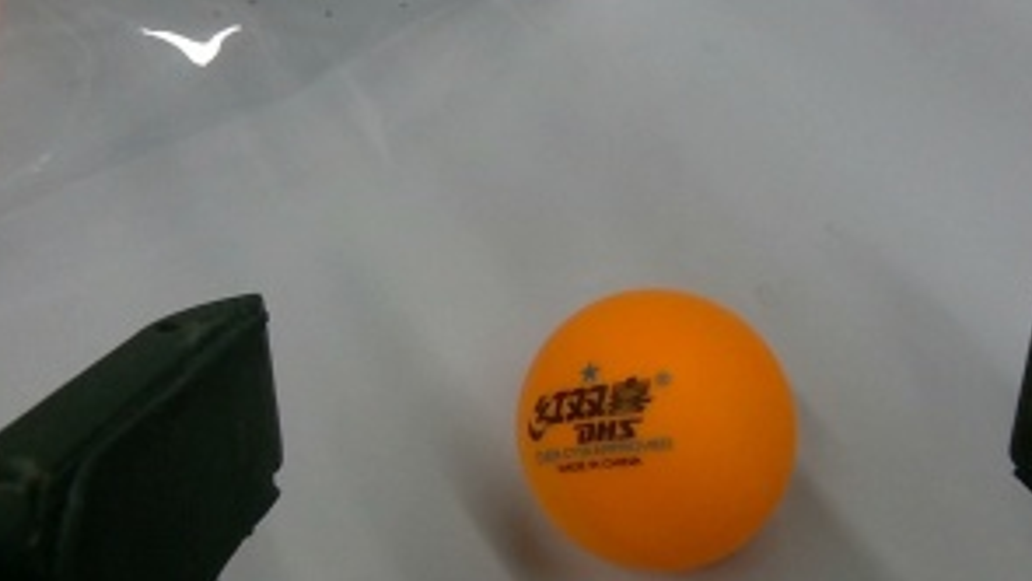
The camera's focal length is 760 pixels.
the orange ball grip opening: 37 mm
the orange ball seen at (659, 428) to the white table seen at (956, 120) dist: 115 mm
